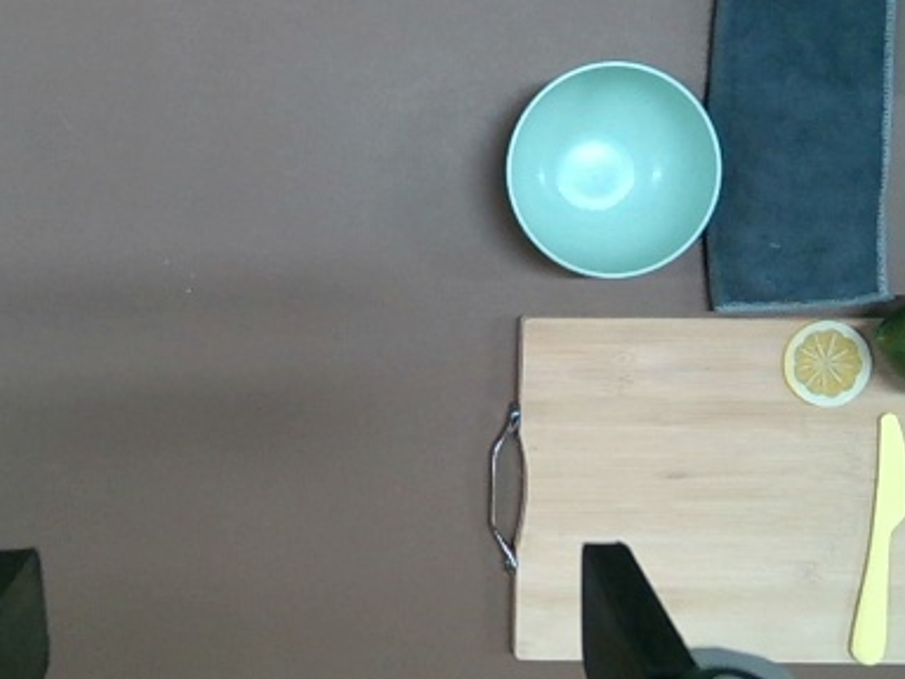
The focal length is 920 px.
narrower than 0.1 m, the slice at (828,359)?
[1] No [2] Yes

2

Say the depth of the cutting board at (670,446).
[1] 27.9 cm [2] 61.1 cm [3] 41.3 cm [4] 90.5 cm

2

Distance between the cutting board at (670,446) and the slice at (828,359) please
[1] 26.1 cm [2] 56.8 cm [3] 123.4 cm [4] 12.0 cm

4

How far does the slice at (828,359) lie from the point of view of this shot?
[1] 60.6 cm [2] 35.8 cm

1

